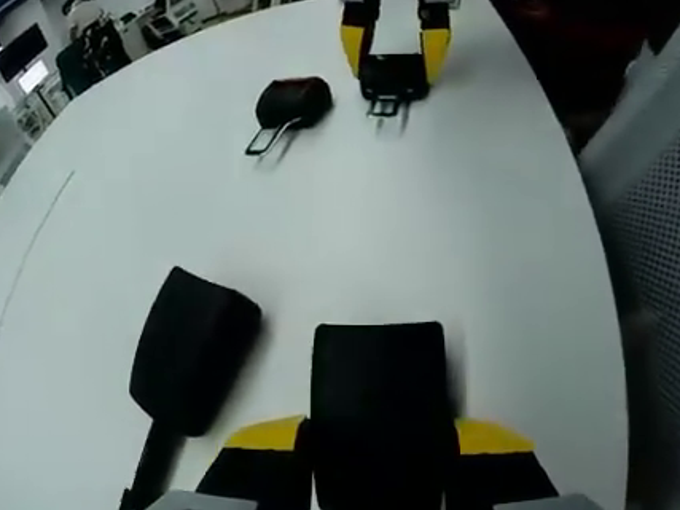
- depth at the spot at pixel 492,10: 0.33 m
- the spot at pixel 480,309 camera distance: 0.14 m
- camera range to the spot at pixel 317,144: 0.23 m
